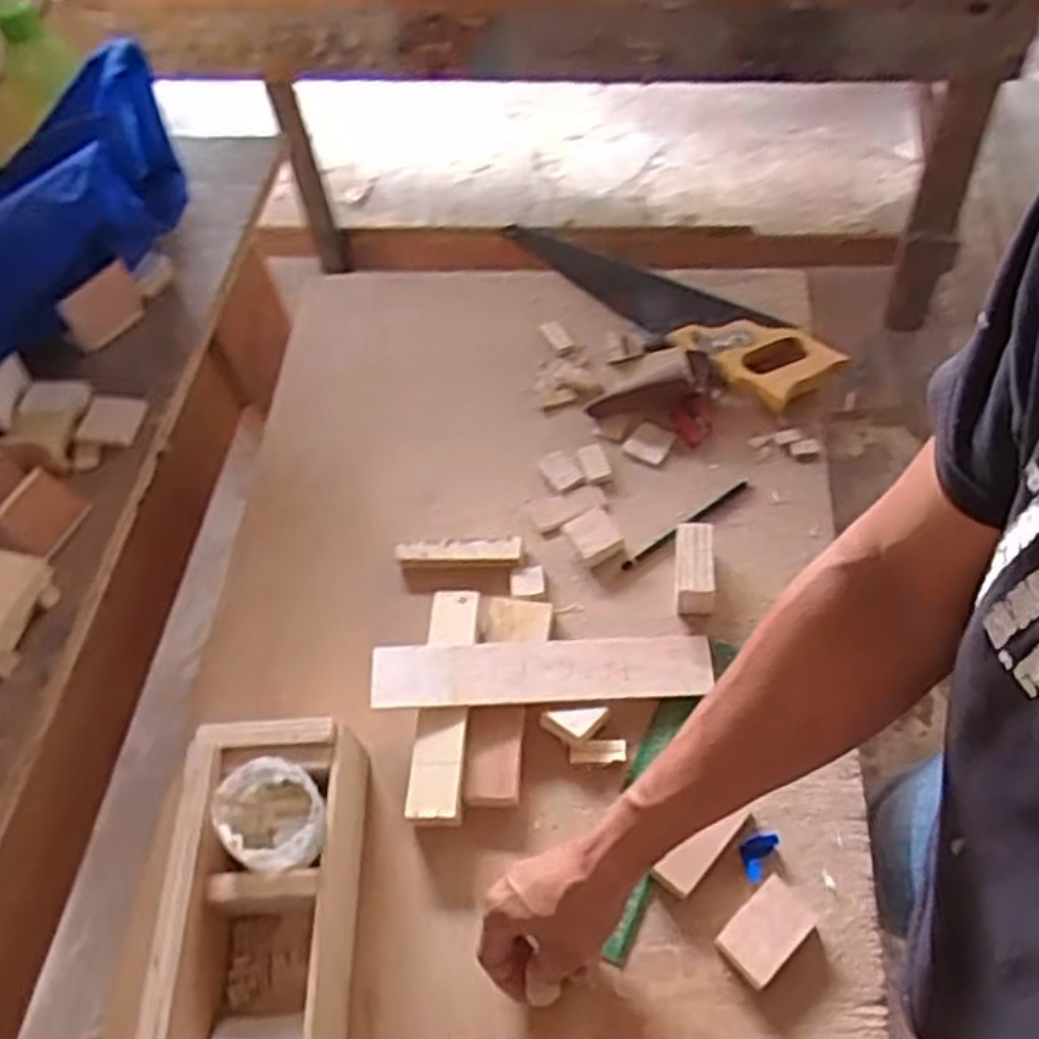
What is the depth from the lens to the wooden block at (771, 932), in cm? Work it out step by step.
Edge pixels: (799, 894), (734, 969)
Actual size across the view ≈ 6.8 cm
Apparent size = √((799 − 734)² + (969 − 894)²) = 99 px
Focal length ≈ 940 px
Distance from the camera = focal length × actual size / apparent size = 940 × 6.8 / 99 = 64.6 cm
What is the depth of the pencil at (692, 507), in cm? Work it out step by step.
Edge pixels: (621, 566), (748, 480)
Actual size across the view ≈ 13.4 cm
Apparent size = √((748 − 621)² + (566 − 480)²) = 153 px
Distance from the camera = focal length × actual size / apparent size = 940 × 13.4 / 153 = 82.3 cm
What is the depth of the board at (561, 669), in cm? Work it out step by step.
Edge pixels: (370, 680), (712, 667)
Actual size across the view ≈ 26.6 cm
Apparent size = √((712 − 370)² + (680 − 667)²) = 342 px
Distance from the camera = focal length × actual size / apparent size = 940 × 26.6 / 342 = 73.1 cm
